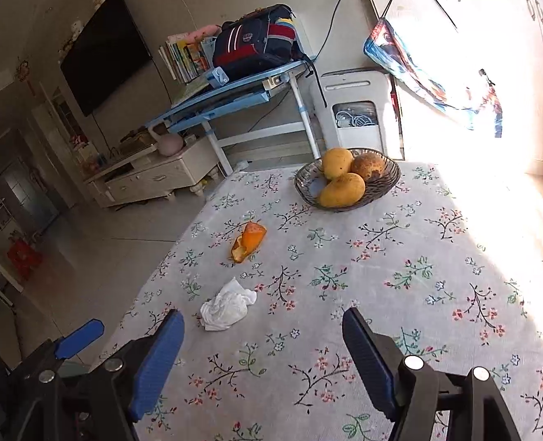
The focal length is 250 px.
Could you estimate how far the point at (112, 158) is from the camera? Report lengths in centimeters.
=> Around 196.0 cm.
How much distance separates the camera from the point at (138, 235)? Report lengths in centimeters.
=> Around 147.4 cm.
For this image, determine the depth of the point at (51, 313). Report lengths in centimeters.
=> 120.8 cm.
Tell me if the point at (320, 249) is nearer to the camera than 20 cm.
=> no
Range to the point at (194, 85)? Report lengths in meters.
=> The camera is 1.075 m from the point at (194, 85).
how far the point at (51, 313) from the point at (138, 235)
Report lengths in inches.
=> About 37.1 in.
